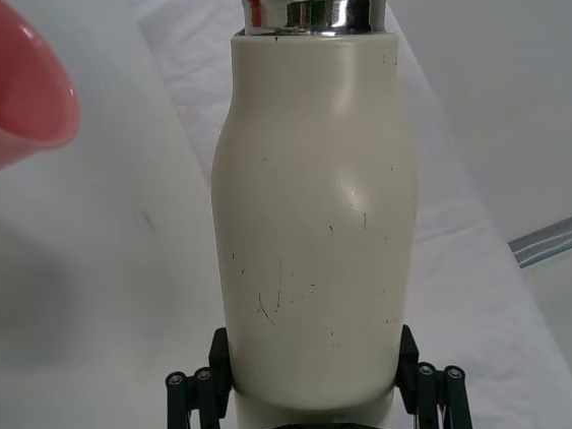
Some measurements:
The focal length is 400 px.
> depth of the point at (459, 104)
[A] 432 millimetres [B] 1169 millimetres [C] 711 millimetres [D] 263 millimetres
C
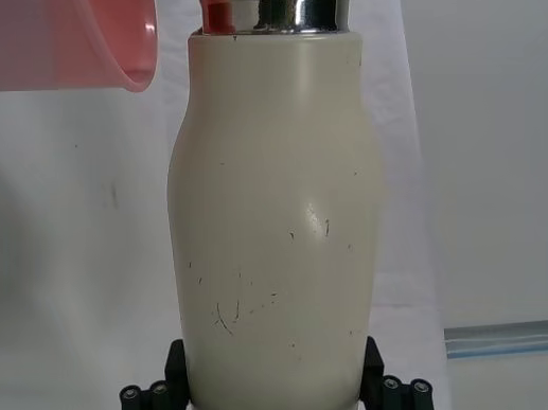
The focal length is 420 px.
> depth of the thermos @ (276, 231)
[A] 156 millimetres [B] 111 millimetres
B
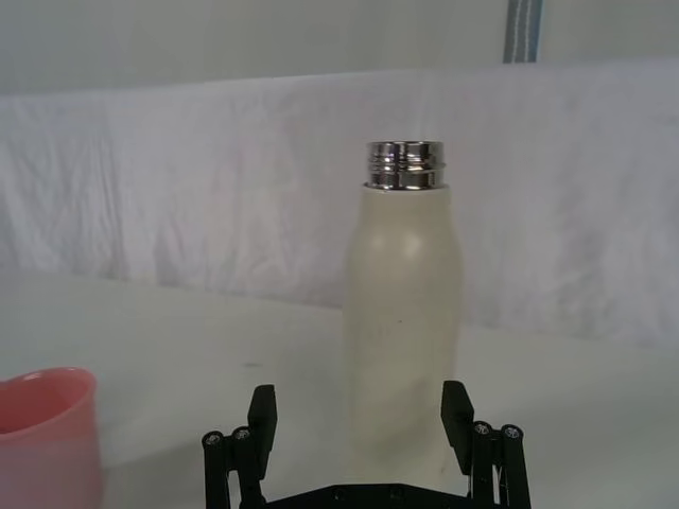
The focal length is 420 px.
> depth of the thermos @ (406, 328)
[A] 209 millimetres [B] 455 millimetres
A
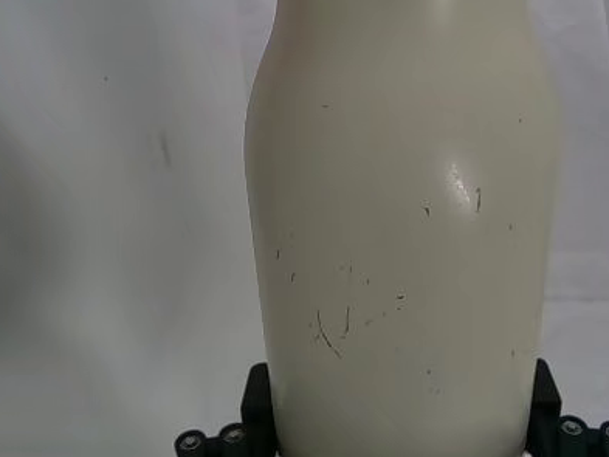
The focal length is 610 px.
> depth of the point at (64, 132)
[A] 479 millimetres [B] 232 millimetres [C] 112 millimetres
B
